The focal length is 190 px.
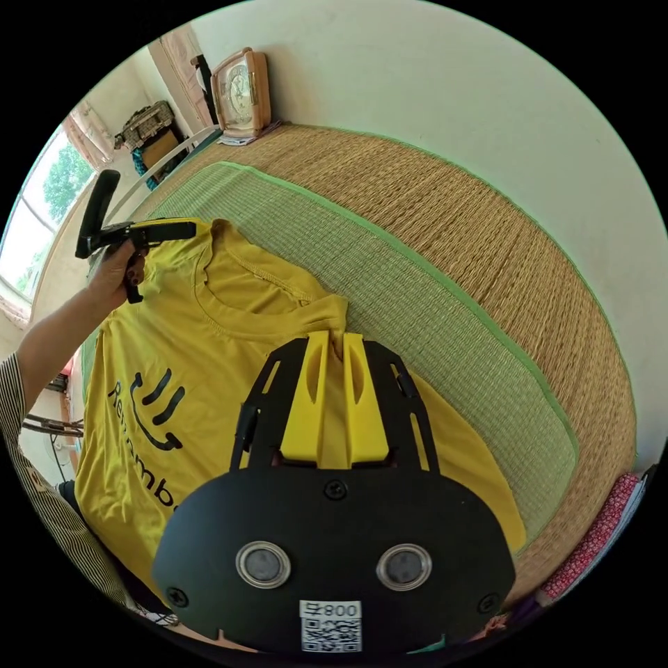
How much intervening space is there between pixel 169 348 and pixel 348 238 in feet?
0.88

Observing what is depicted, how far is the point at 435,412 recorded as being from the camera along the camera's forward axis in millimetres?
150

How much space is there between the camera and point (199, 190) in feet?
1.02

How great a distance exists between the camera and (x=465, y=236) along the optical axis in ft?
0.64

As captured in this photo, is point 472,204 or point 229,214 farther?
point 229,214

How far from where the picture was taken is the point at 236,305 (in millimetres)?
205

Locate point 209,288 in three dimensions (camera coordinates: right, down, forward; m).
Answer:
(-0.165, -0.065, 0.215)

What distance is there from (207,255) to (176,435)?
242 mm

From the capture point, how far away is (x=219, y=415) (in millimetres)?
176

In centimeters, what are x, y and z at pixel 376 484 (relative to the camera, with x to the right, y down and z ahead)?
(1.1, 4.1, 4.5)

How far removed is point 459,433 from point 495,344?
97mm

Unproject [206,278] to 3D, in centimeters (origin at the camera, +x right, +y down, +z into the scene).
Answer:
(-17.3, -7.9, 21.7)

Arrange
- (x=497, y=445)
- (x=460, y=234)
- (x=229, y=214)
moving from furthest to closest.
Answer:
1. (x=229, y=214)
2. (x=460, y=234)
3. (x=497, y=445)

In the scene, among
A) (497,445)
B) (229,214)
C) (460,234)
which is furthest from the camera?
(229,214)

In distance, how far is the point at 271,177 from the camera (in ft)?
0.89

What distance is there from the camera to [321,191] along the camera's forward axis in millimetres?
244

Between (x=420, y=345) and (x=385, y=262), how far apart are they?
96mm

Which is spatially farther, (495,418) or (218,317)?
(218,317)

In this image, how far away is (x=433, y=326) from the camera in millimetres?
176

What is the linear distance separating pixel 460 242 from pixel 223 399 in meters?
0.33

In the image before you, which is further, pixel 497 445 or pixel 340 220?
pixel 340 220

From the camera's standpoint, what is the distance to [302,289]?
19.6cm

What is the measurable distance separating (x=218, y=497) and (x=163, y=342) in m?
0.27
